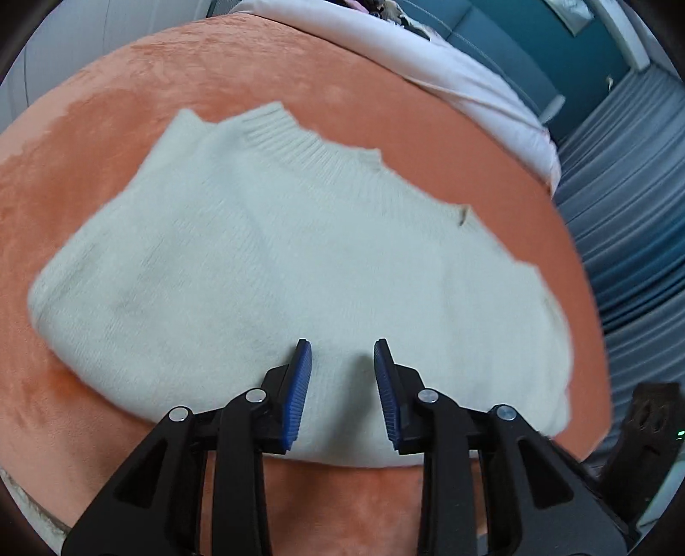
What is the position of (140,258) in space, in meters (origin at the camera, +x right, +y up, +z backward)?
(-0.099, 0.009, -0.101)

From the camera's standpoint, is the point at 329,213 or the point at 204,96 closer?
the point at 329,213

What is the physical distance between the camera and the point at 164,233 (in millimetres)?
113

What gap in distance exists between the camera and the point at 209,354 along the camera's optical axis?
106 mm

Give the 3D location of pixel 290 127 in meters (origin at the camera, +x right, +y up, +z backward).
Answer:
(-0.047, 0.136, -0.207)

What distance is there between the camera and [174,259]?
11.4 cm

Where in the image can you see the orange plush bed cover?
(128, 85)

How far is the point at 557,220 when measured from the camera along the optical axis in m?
0.87

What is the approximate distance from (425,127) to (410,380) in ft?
1.72

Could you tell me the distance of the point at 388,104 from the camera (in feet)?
1.41

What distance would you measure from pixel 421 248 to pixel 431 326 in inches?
2.81

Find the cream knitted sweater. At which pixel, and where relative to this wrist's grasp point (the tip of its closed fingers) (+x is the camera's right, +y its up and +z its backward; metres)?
[299, 257], offset (-0.025, 0.047, -0.024)

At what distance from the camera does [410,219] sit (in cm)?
23.2

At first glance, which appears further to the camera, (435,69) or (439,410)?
(435,69)

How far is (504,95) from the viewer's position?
2.449ft

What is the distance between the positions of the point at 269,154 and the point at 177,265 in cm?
11.7

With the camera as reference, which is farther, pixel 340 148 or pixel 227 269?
pixel 340 148

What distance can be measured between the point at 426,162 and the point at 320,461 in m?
0.40

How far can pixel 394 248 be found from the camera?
19.7 centimetres
